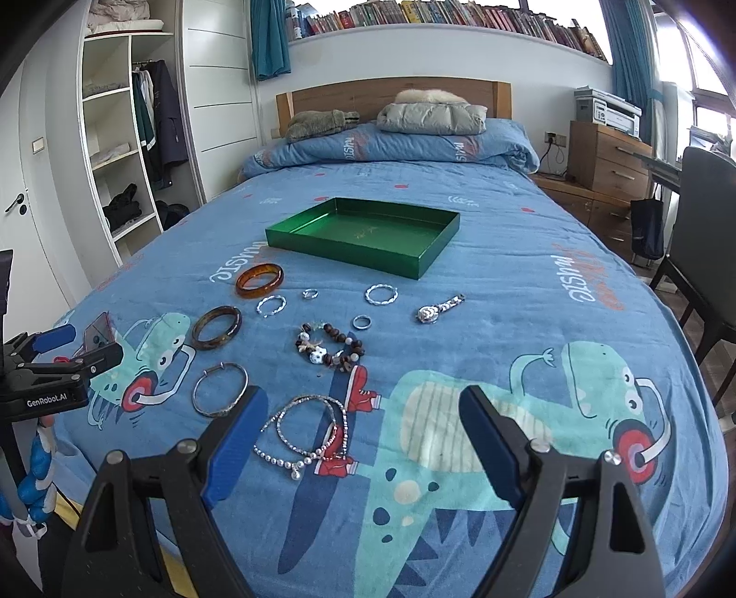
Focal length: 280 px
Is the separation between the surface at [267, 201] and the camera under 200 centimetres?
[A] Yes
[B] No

A

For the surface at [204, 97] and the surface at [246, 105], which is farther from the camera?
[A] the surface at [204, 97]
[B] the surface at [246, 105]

B

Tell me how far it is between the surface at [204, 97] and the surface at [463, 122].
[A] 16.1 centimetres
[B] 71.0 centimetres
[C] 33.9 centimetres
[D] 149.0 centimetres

D

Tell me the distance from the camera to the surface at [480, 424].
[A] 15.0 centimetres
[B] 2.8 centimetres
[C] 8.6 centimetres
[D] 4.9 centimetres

C

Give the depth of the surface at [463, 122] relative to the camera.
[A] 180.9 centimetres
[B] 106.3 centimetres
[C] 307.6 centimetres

B

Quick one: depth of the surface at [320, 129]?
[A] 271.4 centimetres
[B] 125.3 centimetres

B

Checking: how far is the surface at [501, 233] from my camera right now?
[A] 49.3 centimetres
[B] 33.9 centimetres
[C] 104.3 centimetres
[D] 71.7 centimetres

A

